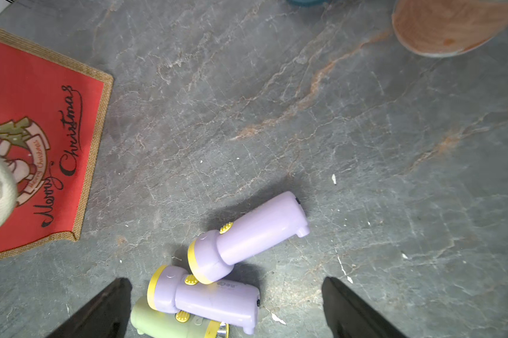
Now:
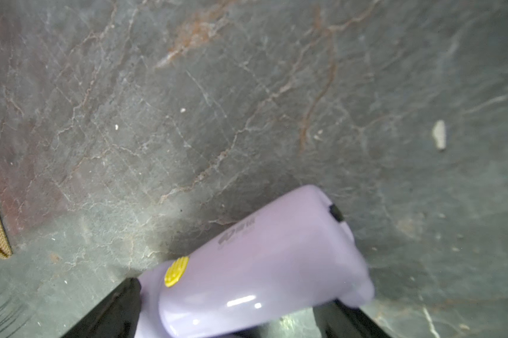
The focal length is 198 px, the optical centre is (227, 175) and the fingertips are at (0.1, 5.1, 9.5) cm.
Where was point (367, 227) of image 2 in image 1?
[312, 215]
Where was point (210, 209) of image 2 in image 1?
[242, 206]
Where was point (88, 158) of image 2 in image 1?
[178, 175]
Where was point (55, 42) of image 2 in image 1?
[181, 121]
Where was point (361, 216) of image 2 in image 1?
[310, 210]
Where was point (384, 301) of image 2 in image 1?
[321, 254]
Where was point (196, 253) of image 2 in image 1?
[237, 220]
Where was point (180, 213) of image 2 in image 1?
[225, 207]
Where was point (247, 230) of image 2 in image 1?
[263, 207]
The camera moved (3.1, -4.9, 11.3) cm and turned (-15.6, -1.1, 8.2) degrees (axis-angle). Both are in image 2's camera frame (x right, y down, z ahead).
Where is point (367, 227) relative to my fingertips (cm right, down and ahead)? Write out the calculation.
Match in image 1: (312, 215)
Lens distortion: small
Without the rotation = (312, 215) rotated by (15.6, 1.1, -8.2) degrees = (317, 148)
Shift in y = 148 − 227 = -79 px
Pixels from centre = 148 − 175 = -27 px
Depth = (focal length × move down − pixels from centre × move ahead) / shift = (198 × (-4.9) − (-27) × 11.3) / (-79) = (-970.2 − (-305.1)) / (-79) = -665.1 / (-79) = 8.4 cm
Right of the camera = (x − centre x) × depth / focal length = (367 − 227) × 8.4 / 198 = 5.9 cm
Down from the camera = (y − centre y) × depth / focal length = (227 − 175) × 8.4 / 198 = 2.2 cm
From the fingertips = (right, down, depth) − fingertips = (5.9, 2.2, 8.4) − (0.1, 5.1, 9.5) = (5.8, -2.9, -1.1) cm
Between the fingers? no
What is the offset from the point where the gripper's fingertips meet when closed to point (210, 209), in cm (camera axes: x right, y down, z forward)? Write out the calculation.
Match in image 1: (242, 206)
Lens distortion: small
Without the rotation = (242, 206) rotated by (15.6, 1.1, -8.2) degrees = (246, 149)
Shift in y = 149 − 209 = -60 px
Pixels from centre = 149 − 175 = -26 px
Depth = (focal length × move down − pixels from centre × move ahead) / shift = (198 × (-4.9) − (-26) × 11.3) / (-60) = (-970.2 − (-293.8)) / (-60) = -676.4 / (-60) = 11.3 cm
Right of the camera = (x − centre x) × depth / focal length = (210 − 227) × 11.3 / 198 = -1.0 cm
Down from the camera = (y − centre y) × depth / focal length = (209 − 175) × 11.3 / 198 = 1.9 cm
From the fingertips = (right, down, depth) − fingertips = (-1.0, 1.9, 11.3) − (0.1, 5.1, 9.5) = (-1.1, -3.2, 1.8) cm
Between the fingers? no
